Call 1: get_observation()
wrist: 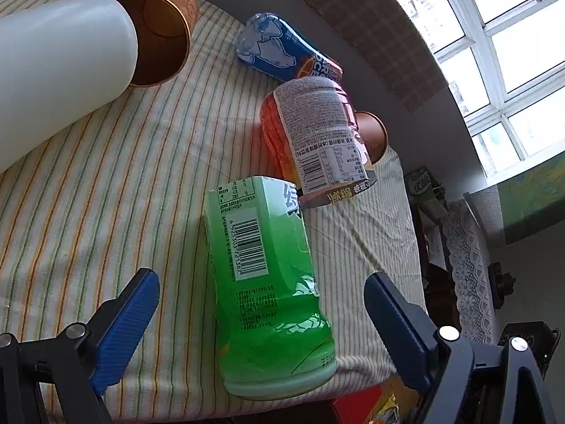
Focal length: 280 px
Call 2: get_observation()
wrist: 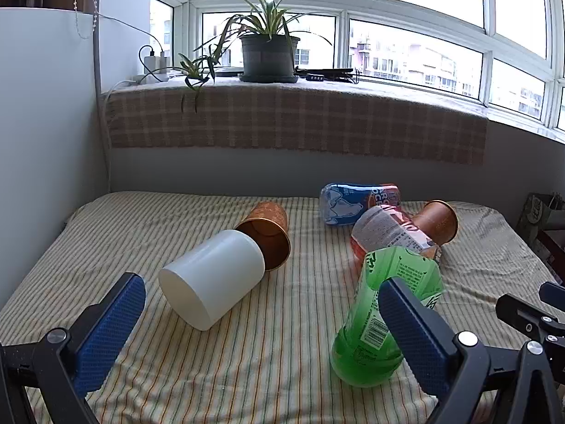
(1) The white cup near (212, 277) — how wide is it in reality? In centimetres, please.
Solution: approximately 6.6 cm
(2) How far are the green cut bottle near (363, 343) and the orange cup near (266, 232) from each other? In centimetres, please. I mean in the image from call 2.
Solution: approximately 18.6 cm
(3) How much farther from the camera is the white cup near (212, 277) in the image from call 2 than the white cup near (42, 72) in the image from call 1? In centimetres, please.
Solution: 16.1 cm
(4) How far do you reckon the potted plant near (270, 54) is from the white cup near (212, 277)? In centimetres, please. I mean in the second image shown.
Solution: approximately 52.3 cm
